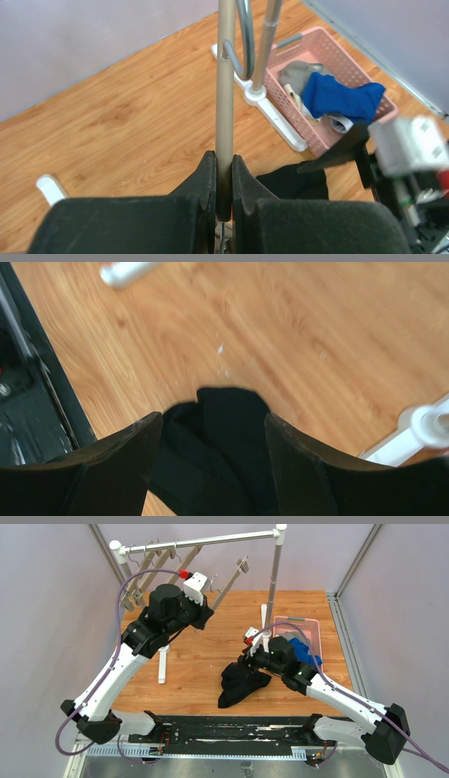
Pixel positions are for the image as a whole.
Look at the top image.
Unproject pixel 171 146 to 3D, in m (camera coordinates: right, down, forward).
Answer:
(-0.135, 0.042, 0.545)

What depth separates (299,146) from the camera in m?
0.534

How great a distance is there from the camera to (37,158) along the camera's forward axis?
1.709 feet

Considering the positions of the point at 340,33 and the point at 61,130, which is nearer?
the point at 61,130

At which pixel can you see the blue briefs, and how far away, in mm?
(339, 98), 507 mm

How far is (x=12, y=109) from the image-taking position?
54.8cm

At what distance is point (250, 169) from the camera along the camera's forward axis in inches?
20.96

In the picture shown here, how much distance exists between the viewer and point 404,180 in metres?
0.192

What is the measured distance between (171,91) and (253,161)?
281 millimetres

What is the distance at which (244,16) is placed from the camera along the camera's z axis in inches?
4.66

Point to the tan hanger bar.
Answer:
[225,79]

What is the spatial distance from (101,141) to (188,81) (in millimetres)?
264

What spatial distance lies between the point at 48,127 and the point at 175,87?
32.3cm

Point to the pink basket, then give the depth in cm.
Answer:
(333, 50), 59.4 cm

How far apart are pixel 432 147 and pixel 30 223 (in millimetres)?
664

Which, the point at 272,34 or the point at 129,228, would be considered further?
the point at 272,34

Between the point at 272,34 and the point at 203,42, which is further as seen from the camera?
the point at 203,42

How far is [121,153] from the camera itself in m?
0.535

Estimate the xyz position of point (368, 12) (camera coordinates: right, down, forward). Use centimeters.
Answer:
(42.8, -35.7, 69.0)

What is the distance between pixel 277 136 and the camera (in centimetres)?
56.6
